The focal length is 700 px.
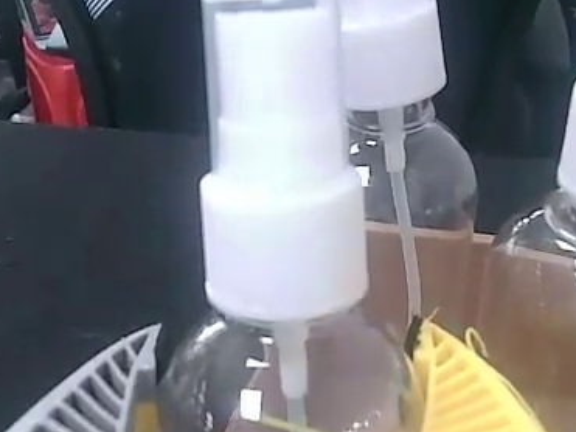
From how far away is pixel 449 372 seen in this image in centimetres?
11.0

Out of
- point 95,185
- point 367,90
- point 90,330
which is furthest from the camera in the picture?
point 95,185

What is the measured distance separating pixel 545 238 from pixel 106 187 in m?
0.24

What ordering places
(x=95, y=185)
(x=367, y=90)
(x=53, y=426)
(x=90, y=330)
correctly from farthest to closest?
(x=95, y=185), (x=90, y=330), (x=367, y=90), (x=53, y=426)

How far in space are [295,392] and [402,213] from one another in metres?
0.06

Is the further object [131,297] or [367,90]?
[131,297]

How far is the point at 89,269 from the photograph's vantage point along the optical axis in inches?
10.96

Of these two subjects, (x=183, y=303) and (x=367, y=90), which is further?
(x=183, y=303)

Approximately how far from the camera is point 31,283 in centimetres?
27.3

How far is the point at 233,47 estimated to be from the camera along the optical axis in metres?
0.09

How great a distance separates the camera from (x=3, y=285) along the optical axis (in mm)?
273

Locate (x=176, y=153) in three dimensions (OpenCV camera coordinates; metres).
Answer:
(-0.055, -0.031, 0.345)

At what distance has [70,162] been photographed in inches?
13.50

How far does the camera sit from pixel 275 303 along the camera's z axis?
0.10m

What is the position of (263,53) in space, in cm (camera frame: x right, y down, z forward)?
(-0.3, -2.1, 9.0)

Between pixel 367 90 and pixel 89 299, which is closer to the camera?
pixel 367 90

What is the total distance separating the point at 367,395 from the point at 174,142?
0.27 m

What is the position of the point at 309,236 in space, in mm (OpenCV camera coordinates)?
(3, 3, 96)

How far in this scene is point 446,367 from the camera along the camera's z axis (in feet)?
0.37

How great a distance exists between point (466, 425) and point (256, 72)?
5.7 centimetres

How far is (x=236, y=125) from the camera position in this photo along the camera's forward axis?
0.09 m

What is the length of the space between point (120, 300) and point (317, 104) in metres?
0.19
